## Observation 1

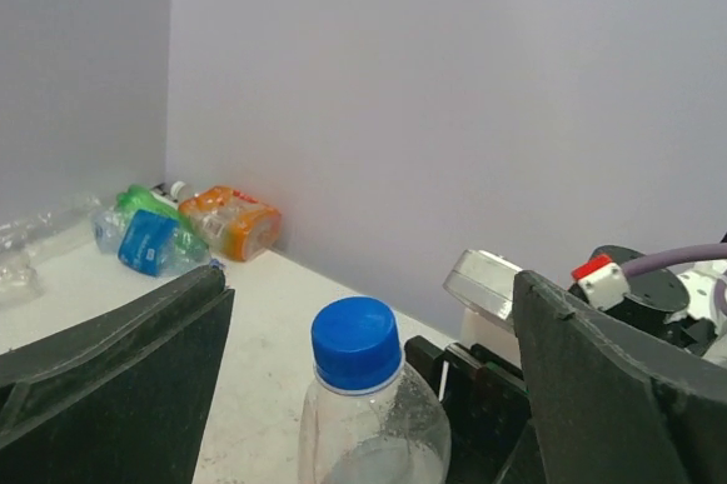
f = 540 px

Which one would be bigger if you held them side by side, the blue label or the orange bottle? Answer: The orange bottle.
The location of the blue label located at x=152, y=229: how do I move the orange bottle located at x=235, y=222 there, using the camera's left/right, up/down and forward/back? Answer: 0.108 meters left, 0.011 meters down, 0.062 meters back.
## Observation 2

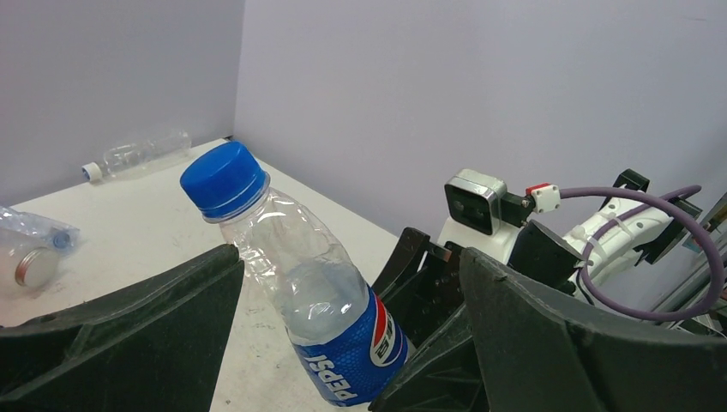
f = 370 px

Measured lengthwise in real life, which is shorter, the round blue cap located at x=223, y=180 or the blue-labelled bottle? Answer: The round blue cap.
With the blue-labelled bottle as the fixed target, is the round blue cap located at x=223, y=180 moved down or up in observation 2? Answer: Down.
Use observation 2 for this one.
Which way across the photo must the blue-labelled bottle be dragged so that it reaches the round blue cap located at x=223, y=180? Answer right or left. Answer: Left.
